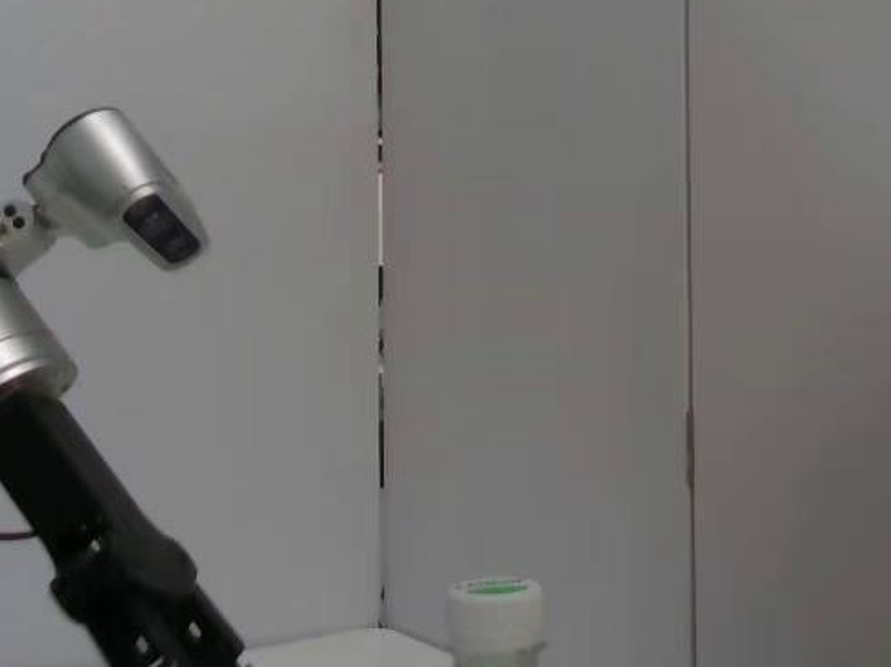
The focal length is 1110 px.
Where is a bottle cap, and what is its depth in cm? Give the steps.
Location: (493, 612)
Edges: (447, 616), (542, 616)
Size in the image = 542 − 447 = 95 px
True size ≈ 3.0 cm
Distance = focal length × true size / size in the image = 1110 × 3.0 / 95 = 35.1 cm
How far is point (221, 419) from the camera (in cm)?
93.9
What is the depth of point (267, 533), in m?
0.962
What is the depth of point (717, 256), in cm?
68.9
